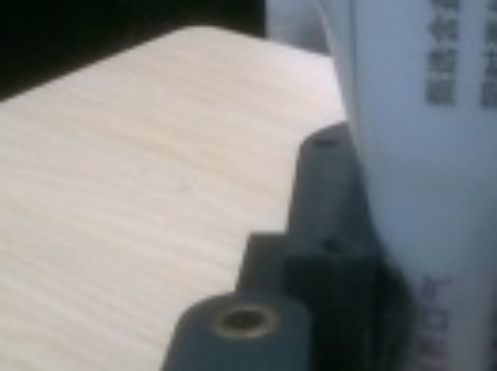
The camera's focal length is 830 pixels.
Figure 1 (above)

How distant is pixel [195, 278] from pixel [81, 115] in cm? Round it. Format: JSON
{"value_cm": 20}

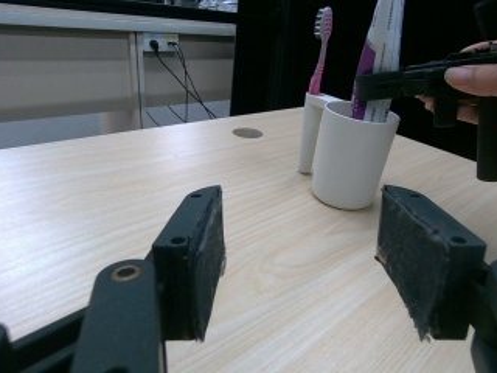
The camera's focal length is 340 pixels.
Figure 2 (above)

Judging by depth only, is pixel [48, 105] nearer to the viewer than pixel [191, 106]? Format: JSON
{"value": true}

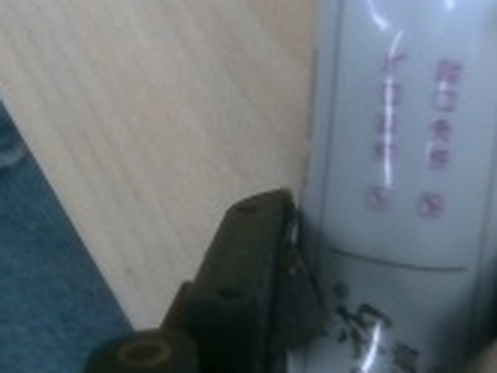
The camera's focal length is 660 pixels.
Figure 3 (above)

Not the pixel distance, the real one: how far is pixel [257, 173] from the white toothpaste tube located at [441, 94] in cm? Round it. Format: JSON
{"value_cm": 4}

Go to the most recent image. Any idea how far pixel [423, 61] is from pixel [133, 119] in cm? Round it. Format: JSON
{"value_cm": 6}

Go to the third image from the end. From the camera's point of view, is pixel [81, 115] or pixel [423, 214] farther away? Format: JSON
{"value": "pixel [81, 115]"}

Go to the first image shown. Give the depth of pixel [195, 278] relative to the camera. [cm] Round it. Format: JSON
{"value_cm": 40}

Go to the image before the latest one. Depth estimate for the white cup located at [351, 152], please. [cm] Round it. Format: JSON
{"value_cm": 31}

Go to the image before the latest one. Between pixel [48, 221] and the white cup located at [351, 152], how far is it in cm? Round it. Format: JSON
{"value_cm": 27}

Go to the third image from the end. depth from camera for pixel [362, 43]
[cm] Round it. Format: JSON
{"value_cm": 6}

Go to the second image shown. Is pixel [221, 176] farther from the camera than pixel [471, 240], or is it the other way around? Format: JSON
{"value": "pixel [221, 176]"}

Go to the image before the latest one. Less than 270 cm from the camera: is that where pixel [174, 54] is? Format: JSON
{"value": true}

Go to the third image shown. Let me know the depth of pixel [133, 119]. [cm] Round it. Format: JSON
{"value_cm": 12}

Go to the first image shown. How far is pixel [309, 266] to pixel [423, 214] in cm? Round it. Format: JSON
{"value_cm": 1}

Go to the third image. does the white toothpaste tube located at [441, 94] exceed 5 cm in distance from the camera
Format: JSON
{"value": true}

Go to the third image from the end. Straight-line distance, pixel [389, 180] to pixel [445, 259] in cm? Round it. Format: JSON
{"value_cm": 1}

